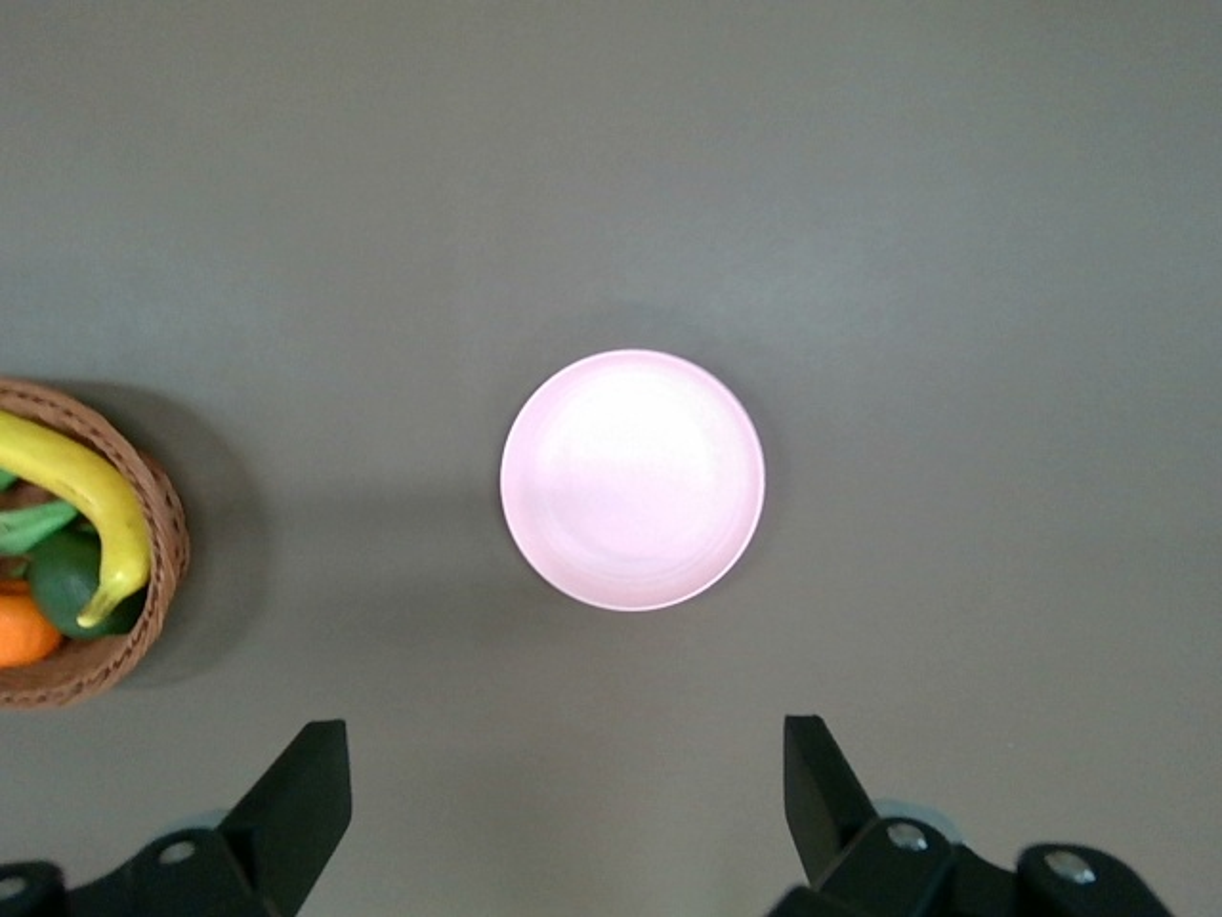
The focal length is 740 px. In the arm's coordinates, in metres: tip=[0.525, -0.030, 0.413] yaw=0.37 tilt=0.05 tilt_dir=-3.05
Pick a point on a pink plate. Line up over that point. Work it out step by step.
Pink plate: at (634, 457)
Where the gripper would land: (624, 484)
Offset right in the image ≈ 0.008 m
Offset up in the image ≈ 0.021 m
Image right, in the arm's axes = (cos(yaw), sin(yaw)) = (cos(0.37), sin(0.37)) = (0.932, 0.362)
Image up, in the arm's axes = (-sin(yaw), cos(yaw)) = (-0.362, 0.932)
Move = offset right · image right + offset up · image up = 0.008 · (0.932, 0.362) + 0.021 · (-0.362, 0.932) = (0.000, 0.022) m
Target = tip + move = (0.525, -0.030) + (0.000, 0.022) = (0.525, -0.008) m
Length of the move = √(0.000² + 0.022²) = 0.022 m
Lined up to begin with (within 0.02 m)? 0.022 ≥ 0.02, so no
